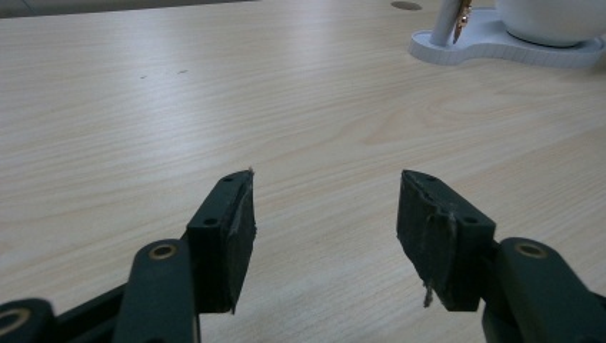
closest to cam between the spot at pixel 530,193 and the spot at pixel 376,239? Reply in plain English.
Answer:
From the camera's viewpoint, the closer of the spot at pixel 530,193 and the spot at pixel 376,239 is the spot at pixel 376,239.
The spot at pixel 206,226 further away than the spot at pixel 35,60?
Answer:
no
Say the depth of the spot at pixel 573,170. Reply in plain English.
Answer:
From the lens, the spot at pixel 573,170 is about 20.3 cm away.
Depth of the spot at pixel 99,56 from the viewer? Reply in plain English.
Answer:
As far as I can tell, the spot at pixel 99,56 is 28.3 cm from the camera.
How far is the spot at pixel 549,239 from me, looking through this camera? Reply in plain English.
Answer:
The picture puts the spot at pixel 549,239 at a depth of 16.1 cm.
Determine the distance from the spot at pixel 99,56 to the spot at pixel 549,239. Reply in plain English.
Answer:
The 3D distance between the spot at pixel 99,56 and the spot at pixel 549,239 comes to 36.8 cm.
